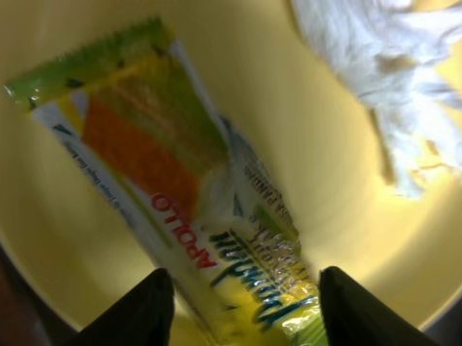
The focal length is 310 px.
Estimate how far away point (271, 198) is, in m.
0.11
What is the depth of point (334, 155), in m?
0.12
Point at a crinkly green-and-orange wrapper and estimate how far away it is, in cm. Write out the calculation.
Position in the image: (117, 97)
Opposite edges: (138, 237), (249, 146)
Size in the image = √((249 - 138)² + (237 - 146)²) = 144 px
Physical size ≈ 5.1 cm
Depth = focal length × physical size / size in the image = 310 × 5.1 / 144 = 11.0 cm
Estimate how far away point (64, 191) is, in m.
0.11
